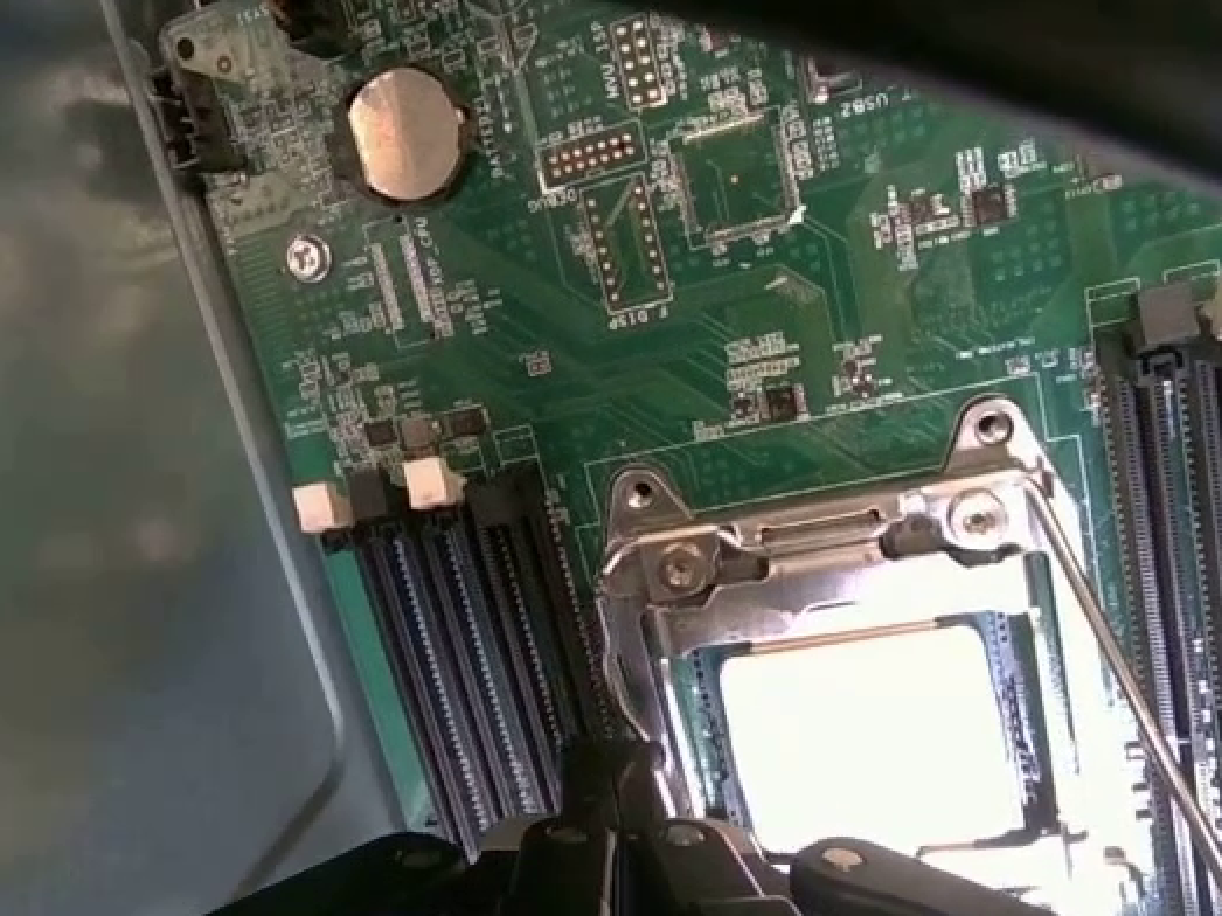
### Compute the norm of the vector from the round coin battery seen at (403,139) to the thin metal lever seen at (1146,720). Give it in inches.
5.9 in

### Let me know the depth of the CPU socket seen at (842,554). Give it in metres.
0.145 m

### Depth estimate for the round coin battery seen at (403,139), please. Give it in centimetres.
14.6 cm

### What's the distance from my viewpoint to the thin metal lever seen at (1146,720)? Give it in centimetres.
14.4 cm

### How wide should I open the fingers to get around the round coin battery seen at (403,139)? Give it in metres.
0.018 m

